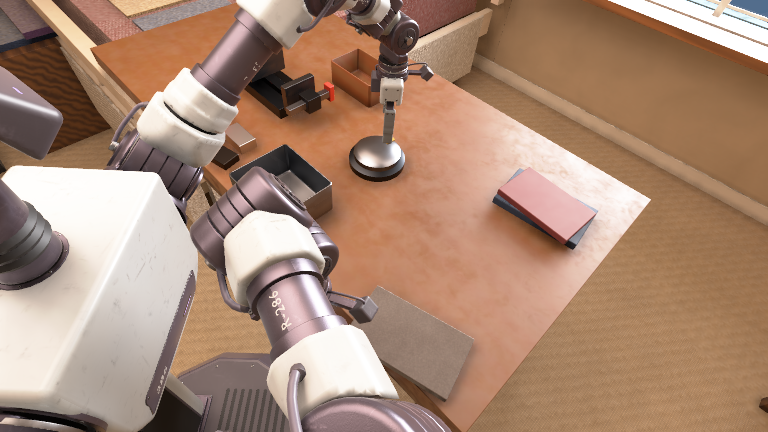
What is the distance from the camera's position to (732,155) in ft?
6.683

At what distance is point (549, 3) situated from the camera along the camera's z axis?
7.492ft

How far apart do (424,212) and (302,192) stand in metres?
0.307

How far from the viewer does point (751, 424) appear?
147.4cm

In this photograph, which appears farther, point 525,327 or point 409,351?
point 525,327

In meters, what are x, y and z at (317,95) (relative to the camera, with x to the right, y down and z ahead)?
(-0.181, -0.328, 1.101)

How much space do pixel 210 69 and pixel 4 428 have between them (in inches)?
16.73

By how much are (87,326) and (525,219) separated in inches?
34.56

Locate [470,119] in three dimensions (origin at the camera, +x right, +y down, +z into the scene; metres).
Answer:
(0.264, -0.294, 1.231)

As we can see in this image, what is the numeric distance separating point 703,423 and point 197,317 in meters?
1.936

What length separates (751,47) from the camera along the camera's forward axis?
5.276 ft

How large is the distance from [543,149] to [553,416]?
967mm

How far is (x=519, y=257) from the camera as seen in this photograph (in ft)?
3.040

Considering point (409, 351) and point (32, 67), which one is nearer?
point (409, 351)

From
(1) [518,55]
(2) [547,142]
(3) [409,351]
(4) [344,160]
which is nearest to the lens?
(3) [409,351]

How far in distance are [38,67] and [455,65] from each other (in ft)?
6.896

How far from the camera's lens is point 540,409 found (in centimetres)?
146.3

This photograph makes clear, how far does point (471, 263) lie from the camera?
0.909 m

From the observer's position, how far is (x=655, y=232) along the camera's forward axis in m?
2.013

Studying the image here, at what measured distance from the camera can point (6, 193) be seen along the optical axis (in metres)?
0.336

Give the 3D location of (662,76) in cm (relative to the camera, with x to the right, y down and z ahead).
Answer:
(143.0, -71.7, 207.4)

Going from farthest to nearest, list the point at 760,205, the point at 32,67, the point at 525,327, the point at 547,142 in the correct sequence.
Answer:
the point at 760,205 > the point at 32,67 > the point at 547,142 > the point at 525,327

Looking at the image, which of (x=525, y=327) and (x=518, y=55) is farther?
(x=518, y=55)
